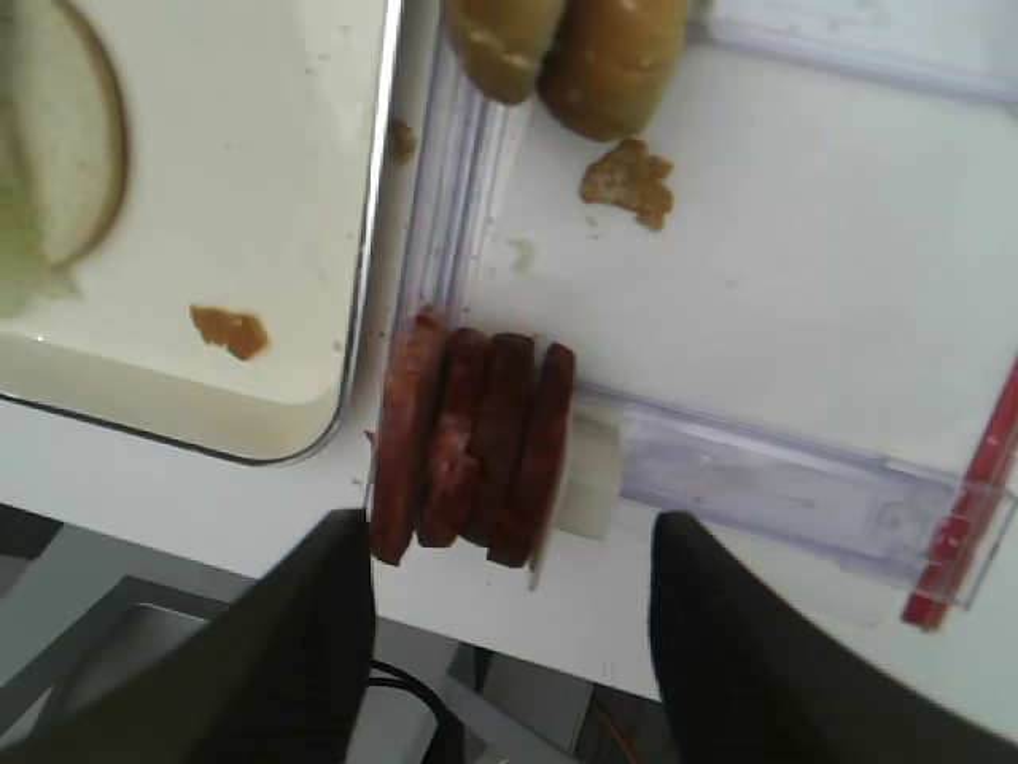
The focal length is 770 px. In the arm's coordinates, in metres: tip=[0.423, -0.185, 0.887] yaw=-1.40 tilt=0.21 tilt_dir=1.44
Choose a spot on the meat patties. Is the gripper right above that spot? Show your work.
Meat patties: at (473, 462)
Where the gripper would land: (574, 396)
Gap right in the picture ≈ -0.021 m
Gap up in the picture ≈ -0.013 m
Picture right, in the arm's axes = (cos(yaw), sin(yaw)) = (cos(-1.40), sin(-1.40)) = (0.170, -0.985)
Picture up, in the arm's axes = (-sin(yaw), cos(yaw)) = (0.985, 0.170)
Move = gap right × picture right + gap up × picture up = -0.021 × (0.170, -0.985) + (-0.013) × (0.985, 0.170) = (-0.016, 0.018) m
Target = tip + move = (0.423, -0.185) + (-0.016, 0.018) = (0.407, -0.167) m
Distance to move = √((-0.016)² + 0.018²) = 0.024 m
Lined up (within 0.02 m)? 0.024 ≥ 0.02, so no
